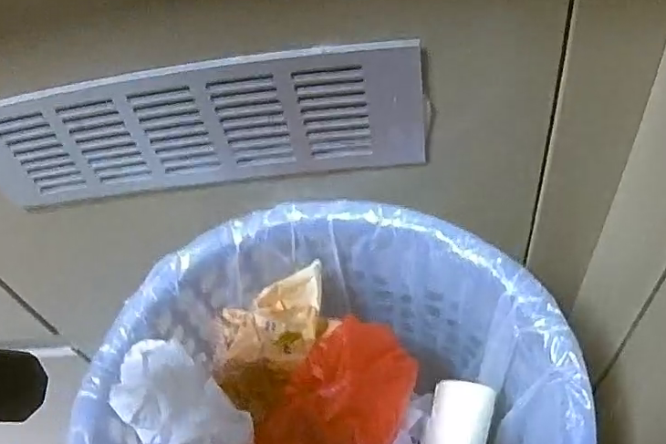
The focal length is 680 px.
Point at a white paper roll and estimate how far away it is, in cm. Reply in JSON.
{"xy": [455, 425], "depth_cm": 33.3}
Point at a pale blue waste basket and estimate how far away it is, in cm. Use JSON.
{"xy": [515, 306], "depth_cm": 31.9}
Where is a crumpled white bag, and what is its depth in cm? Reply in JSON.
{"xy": [179, 397], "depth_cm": 32.2}
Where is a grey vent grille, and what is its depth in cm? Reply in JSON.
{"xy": [196, 126], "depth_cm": 30.1}
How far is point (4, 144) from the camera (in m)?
0.299
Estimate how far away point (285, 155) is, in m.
0.323
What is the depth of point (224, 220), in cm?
37.2
